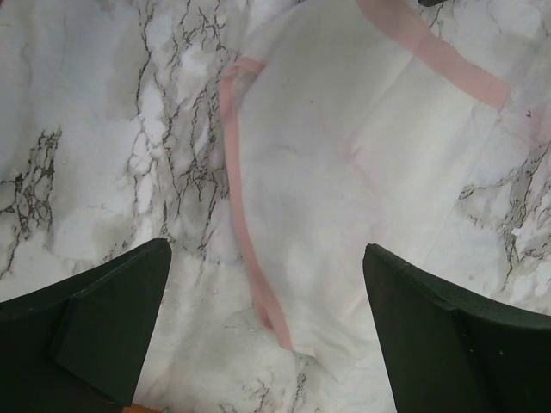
What's the camera depth reading for the point at (453, 46)? Answer in cm.
21.5 centimetres
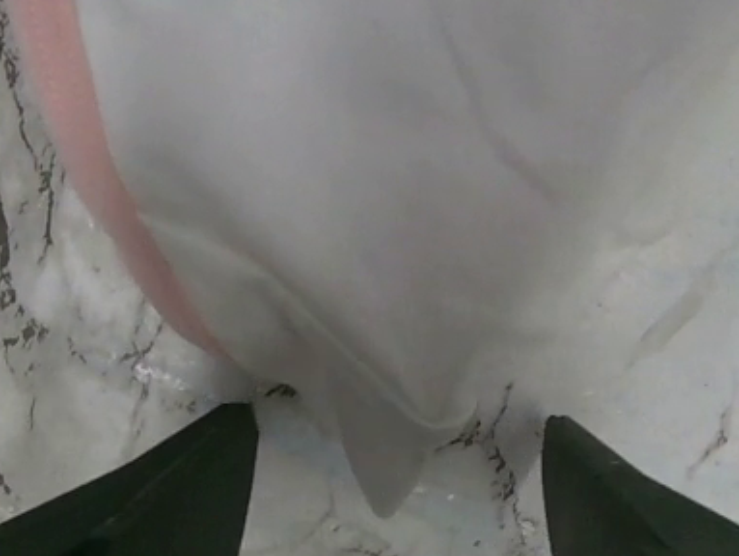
What's the camera depth reading for the point at (736, 317)? Answer in cm.
14.5 centimetres
